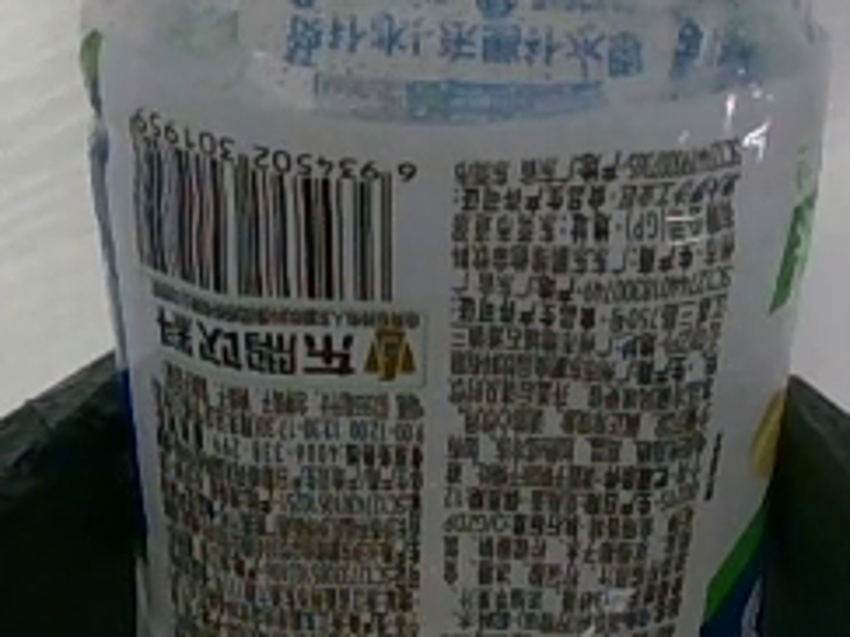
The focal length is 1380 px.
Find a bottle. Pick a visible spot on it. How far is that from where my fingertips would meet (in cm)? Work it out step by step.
Where the fingertips would meet: at (454, 387), depth ≈ 14.9 cm
Bottle: at (515, 428), depth ≈ 11.2 cm
Forward = object depth − fingertip depth = 11.2 − 14.9 = -3.7 cm
Right of the fingertips ≈ 0.6 cm
Down from the fingertips ≈ -0.1 cm
Straight-line distance = √(forward² + right² + down²) = √((-3.7)² + 0.6² + (-0.1)²) = 3.7 cm
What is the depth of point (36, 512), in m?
0.108
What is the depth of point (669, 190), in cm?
10.6
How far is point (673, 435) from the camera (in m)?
0.115
